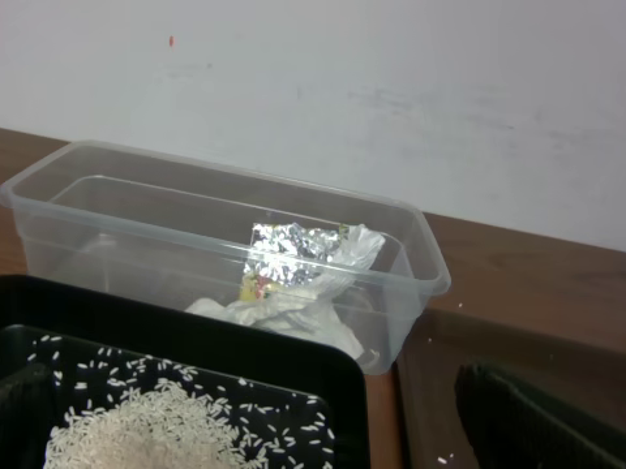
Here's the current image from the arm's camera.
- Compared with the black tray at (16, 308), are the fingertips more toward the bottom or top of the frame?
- Bottom
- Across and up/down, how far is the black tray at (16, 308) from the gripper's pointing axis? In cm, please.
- Left by 17.9 cm and down by 11.3 cm
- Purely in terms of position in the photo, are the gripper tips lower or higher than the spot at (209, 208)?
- Lower
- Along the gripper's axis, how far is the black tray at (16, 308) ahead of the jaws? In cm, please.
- 18.4 cm
